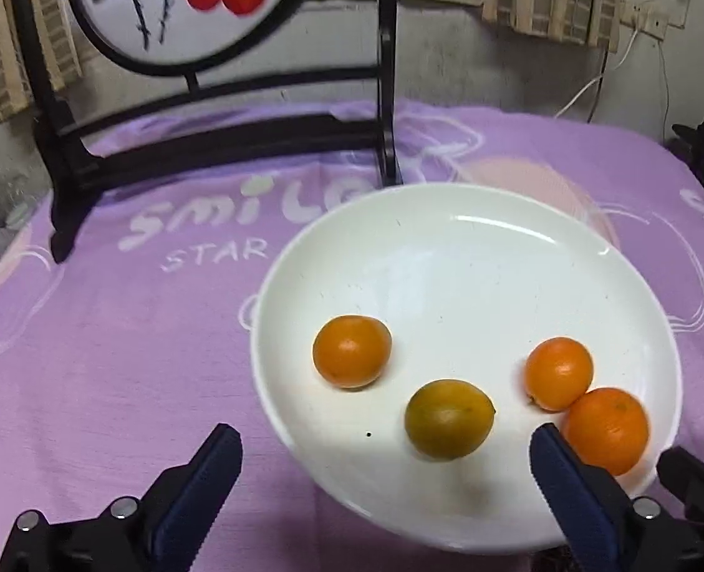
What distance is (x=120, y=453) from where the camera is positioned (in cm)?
17.8

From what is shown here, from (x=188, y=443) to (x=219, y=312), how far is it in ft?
0.297

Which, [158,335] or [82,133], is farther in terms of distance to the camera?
[82,133]

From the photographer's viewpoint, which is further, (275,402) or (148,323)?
(148,323)

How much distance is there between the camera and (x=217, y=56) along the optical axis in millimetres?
262

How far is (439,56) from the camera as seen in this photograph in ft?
2.674

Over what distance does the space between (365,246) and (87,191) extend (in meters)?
0.325

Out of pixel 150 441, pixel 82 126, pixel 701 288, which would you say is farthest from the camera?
pixel 82 126

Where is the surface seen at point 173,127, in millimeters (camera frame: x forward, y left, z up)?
(430, 233, 209)

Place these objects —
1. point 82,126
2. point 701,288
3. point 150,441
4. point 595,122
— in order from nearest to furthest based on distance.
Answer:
point 150,441
point 701,288
point 82,126
point 595,122

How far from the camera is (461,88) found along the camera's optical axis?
877 mm

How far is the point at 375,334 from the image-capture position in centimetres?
19.1

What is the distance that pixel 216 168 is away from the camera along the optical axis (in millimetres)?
374

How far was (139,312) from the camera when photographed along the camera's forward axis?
0.818 ft

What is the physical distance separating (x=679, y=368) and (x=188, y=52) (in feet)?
1.405

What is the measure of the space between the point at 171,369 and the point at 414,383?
148 millimetres

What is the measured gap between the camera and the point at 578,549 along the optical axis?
0.062 metres

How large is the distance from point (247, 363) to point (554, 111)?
1.066m

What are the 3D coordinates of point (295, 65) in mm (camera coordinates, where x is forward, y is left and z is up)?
(831, 147, 547)

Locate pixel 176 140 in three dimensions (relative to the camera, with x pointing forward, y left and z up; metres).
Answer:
(0.333, 0.174, 0.146)

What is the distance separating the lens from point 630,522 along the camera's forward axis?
5.4cm

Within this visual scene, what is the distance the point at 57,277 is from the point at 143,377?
0.185m
